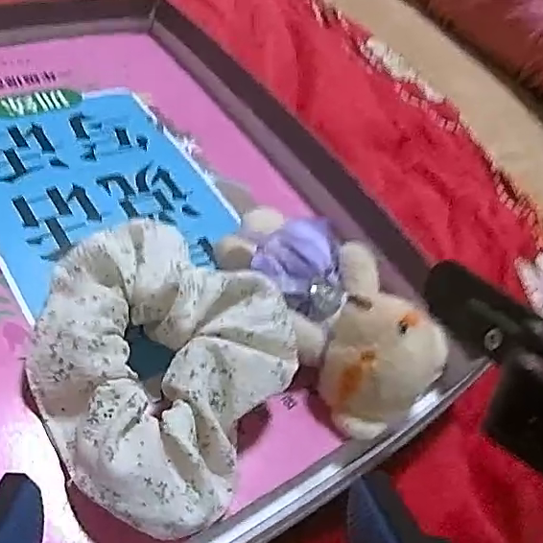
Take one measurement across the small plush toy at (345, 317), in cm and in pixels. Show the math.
Actual span ≈ 10.3 cm
Edges: (264, 207), (410, 406)
Span in the image = √((410 − 264)² + (406 − 207)²) = 247 px
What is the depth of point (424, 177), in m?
0.36
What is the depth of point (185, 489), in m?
0.17
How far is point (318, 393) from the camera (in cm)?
23.6
